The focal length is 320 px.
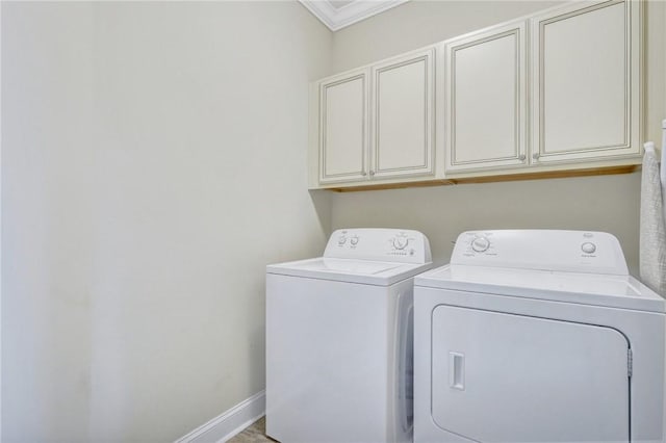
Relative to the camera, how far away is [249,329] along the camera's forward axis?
1742 mm

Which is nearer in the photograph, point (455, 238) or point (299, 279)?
point (299, 279)

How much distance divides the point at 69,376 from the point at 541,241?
76.0 inches

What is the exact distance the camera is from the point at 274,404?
1.57 metres

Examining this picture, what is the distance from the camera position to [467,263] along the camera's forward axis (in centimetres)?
159

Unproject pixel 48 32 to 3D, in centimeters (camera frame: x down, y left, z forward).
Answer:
(-61, 91, 103)

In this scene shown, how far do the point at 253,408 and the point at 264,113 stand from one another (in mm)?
1635

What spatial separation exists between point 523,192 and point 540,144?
1.25 ft

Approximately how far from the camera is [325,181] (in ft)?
6.95

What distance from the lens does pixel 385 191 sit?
7.30 feet

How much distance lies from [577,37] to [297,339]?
183 cm

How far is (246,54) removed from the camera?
1.72 meters

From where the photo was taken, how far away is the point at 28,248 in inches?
39.2

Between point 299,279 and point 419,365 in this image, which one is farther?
point 299,279

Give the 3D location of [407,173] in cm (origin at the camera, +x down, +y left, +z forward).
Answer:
(-27, -42, 182)

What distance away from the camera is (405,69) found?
72.1 inches

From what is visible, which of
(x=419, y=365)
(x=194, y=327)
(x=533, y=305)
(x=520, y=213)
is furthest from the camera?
(x=520, y=213)

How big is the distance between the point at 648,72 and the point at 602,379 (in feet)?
4.11

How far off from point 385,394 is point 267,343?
0.63 m

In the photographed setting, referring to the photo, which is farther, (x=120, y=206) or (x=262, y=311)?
(x=262, y=311)

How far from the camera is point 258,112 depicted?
5.90ft

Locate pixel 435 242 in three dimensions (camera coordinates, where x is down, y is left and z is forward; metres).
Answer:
(0.13, -0.65, 2.03)

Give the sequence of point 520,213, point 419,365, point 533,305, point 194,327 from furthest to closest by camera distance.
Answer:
point 520,213 > point 194,327 > point 419,365 > point 533,305
